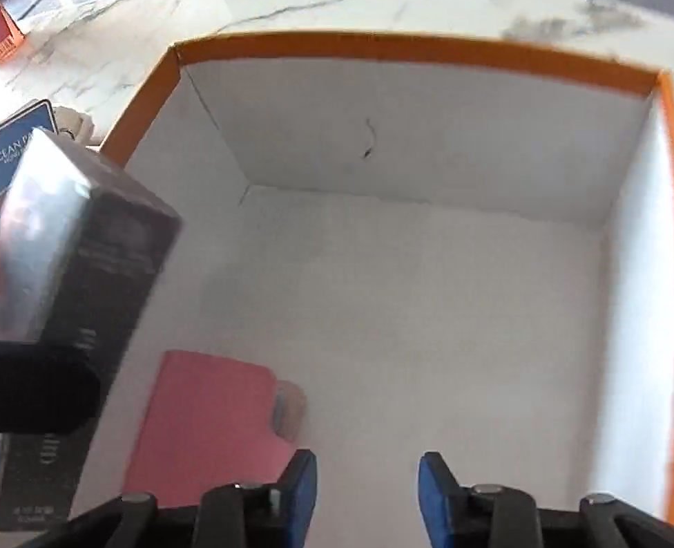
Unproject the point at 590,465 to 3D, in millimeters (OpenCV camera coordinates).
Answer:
(110, 82, 194)

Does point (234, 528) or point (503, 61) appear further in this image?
point (503, 61)

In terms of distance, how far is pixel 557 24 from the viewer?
0.36 meters

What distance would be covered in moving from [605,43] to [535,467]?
0.33 metres

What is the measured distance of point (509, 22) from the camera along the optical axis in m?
0.37

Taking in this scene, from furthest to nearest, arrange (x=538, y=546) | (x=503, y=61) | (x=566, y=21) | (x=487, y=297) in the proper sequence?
(x=566, y=21) > (x=487, y=297) > (x=503, y=61) > (x=538, y=546)

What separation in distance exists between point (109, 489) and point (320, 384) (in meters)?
0.12

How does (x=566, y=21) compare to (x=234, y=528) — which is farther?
(x=566, y=21)

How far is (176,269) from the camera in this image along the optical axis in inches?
10.05

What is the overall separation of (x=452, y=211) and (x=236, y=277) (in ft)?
0.40

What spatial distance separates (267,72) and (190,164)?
62 mm

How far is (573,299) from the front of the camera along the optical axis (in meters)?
0.23

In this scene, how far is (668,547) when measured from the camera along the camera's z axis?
0.06 meters

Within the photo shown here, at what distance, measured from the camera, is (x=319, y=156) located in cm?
26.8

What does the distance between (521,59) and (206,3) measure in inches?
15.91

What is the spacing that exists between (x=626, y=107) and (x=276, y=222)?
0.625 ft

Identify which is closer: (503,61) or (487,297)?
(503,61)

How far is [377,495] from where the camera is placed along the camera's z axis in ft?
0.68

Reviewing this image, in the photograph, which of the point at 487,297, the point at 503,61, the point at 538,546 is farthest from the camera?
the point at 487,297

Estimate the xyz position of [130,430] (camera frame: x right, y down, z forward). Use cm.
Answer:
(-10.4, 7.4, 23.4)

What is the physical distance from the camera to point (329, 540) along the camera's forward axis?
20.1 centimetres

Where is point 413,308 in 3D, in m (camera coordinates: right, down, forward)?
(0.037, 0.017, 0.248)

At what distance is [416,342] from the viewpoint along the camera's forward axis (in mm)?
239
